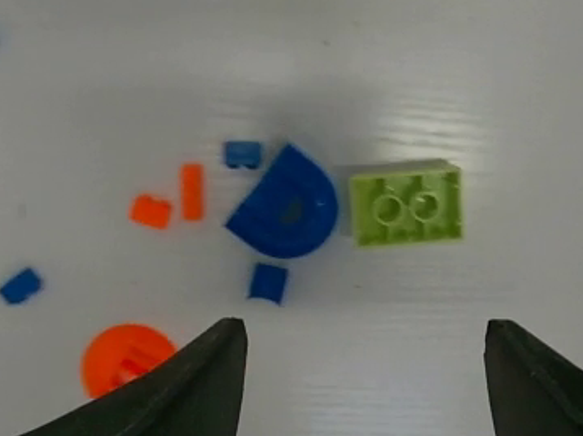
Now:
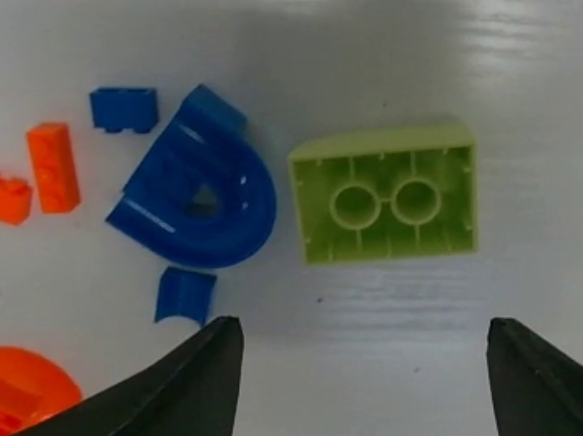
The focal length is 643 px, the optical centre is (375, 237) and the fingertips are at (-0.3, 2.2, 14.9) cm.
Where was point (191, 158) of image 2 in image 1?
[284, 183]
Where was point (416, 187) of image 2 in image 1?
[425, 198]
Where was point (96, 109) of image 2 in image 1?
[226, 153]
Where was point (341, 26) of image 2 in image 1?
[376, 106]
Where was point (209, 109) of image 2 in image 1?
[299, 152]
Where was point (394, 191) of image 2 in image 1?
[412, 201]
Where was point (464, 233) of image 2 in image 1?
[456, 227]
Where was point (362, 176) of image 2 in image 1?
[393, 191]
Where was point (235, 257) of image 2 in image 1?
[306, 249]
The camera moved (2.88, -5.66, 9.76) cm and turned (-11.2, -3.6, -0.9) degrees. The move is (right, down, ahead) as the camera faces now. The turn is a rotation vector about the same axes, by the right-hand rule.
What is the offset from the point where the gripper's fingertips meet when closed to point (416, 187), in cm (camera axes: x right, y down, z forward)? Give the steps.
In image 1: (425, 198)
Lens distortion: small
Without the rotation = (425, 198) rotated by (11.2, 3.6, 0.9) degrees = (470, 69)
Shift in y = 69 - 187 = -118 px
Pixels from centre = 69 - 237 = -168 px
Depth = (focal length · move down - pixels from centre · move ahead) / shift = (643 · (-5.66) - (-168) · 9.76) / (-118) = (-3639.38 - (-1639.68)) / (-118) = -1999.7 / (-118) = 16.9 cm
Right of the camera = (x - centre x) · depth / focal length = (416 - 375) · 16.9 / 643 = 1.1 cm
Down from the camera = (y - centre y) · depth / focal length = (187 - 237) · 16.9 / 643 = -1.3 cm
Offset = (right, down, depth) - fingertips = (1.1, -1.3, 16.9) - (-0.3, 2.2, 14.9) = (1.4, -3.5, 2.0) cm
Between the fingers? no
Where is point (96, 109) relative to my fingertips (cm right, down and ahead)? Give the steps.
In image 1: (226, 153)
Lens distortion: small
Without the rotation = (226, 153) rotated by (11.2, 3.6, 0.9) degrees = (265, 20)
Shift in x = 265 - 96 = 169 px
Pixels from centre = 265 - 375 = -110 px
Depth = (focal length · move right - pixels from centre · move ahead) / shift = (643 · 2.88 - (-110) · 9.76) / 169 = (1851.84 - (-1073.6)) / 169 = 2925.44 / 169 = 17.3 cm
Right of the camera = (x - centre x) · depth / focal length = (96 - 375) · 17.3 / 643 = -7.5 cm
Down from the camera = (y - centre y) · depth / focal length = (109 - 237) · 17.3 / 643 = -3.4 cm
Offset = (right, down, depth) - fingertips = (-7.5, -3.4, 17.3) - (-0.3, 2.2, 14.9) = (-7.2, -5.6, 2.4) cm
Between the fingers? no
